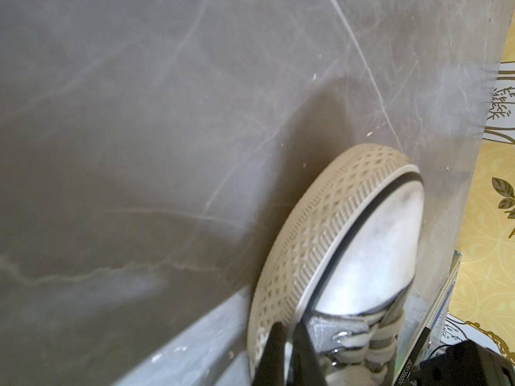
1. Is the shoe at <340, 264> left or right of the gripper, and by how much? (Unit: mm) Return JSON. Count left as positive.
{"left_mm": -19}
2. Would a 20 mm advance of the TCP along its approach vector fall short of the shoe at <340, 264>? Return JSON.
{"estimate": false}
